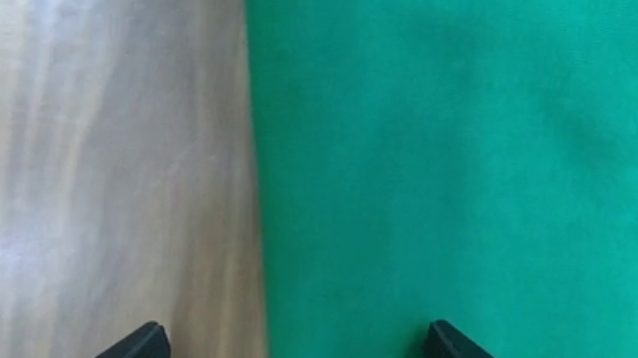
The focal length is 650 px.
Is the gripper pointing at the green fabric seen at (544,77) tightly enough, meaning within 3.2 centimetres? no
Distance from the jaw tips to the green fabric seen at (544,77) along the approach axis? around 5.7 centimetres
